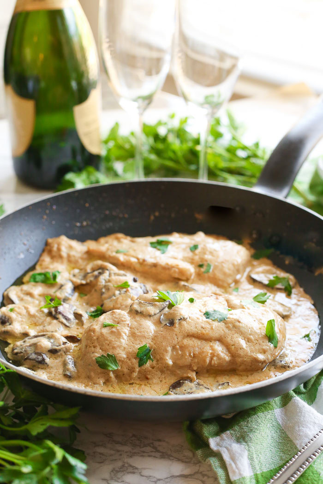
[request] At what distance from the camera does the glass stem at pixel (203, 147) appear, in cm? No need to be exact. Number only.
[reply] 75
[request] What's the span of the mushroom piece in sauce at pixel (38, 346) along its longest direction, in cm? No need to be exact. Number only.
[reply] 5
[request] Estimate depth: the gold foil bottle label at pixel (20, 120). (in cm) No need to be exact. Number only.
[reply] 77
[request] depth from camera for the chopped parsley garnish at pixel (45, 277)
(in cm) No need to be exact. Number only.
[reply] 63
